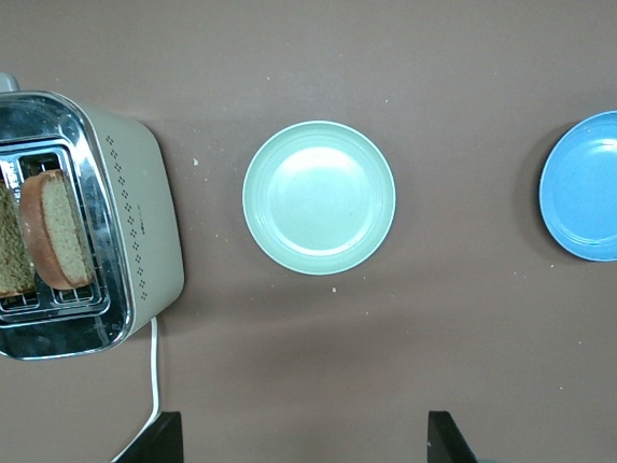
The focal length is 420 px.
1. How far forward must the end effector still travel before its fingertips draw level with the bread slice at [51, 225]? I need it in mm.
187 millimetres
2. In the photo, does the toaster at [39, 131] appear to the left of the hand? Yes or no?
Yes
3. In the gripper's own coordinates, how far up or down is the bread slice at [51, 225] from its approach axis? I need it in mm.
77 millimetres up
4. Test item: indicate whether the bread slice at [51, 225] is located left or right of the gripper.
Left
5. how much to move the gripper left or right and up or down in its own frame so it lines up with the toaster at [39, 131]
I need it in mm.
249 millimetres left / 160 millimetres up
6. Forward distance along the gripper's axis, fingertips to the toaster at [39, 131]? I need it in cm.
21.5 centimetres
